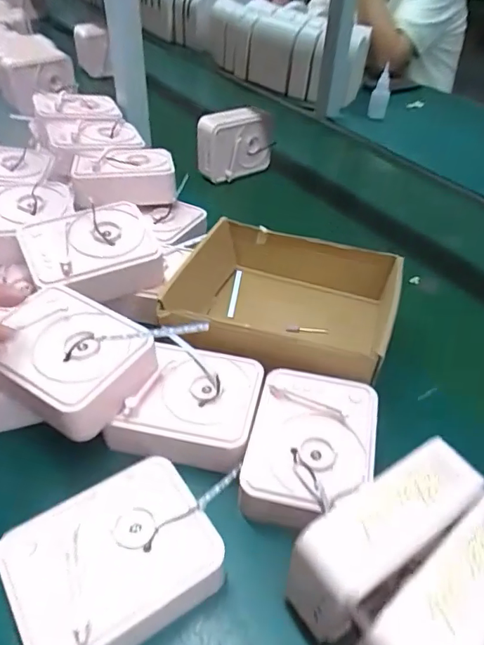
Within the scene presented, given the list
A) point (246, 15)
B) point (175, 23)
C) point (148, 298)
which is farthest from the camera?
point (175, 23)

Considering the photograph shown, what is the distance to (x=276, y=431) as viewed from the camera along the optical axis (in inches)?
15.13

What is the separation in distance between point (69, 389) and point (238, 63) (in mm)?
1123

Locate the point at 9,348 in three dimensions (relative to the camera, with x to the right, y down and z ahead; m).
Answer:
(-0.187, 0.022, 0.395)

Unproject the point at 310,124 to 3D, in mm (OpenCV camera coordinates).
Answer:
(152, -436, 1094)

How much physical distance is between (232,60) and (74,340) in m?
1.091

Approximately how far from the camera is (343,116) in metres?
1.046

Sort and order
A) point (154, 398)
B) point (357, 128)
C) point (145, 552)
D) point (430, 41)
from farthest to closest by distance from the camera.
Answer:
point (430, 41), point (357, 128), point (154, 398), point (145, 552)

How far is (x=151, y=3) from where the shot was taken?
154.3cm

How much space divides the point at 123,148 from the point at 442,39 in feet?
3.583

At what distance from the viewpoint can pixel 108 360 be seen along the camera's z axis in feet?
1.260

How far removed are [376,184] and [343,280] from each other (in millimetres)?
450

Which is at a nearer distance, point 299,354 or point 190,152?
point 299,354

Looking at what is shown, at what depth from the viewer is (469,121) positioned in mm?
1104

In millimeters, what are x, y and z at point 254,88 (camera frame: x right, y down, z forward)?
(31, -568, 1214)

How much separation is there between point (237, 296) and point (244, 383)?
8.66 inches

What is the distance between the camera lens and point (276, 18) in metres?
1.197

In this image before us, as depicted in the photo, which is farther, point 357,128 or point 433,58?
point 433,58

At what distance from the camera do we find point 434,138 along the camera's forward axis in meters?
1.102

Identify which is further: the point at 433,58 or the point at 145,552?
the point at 433,58

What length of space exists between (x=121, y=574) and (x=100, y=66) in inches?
47.34

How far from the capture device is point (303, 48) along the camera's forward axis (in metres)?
1.129

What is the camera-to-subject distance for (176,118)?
1142mm
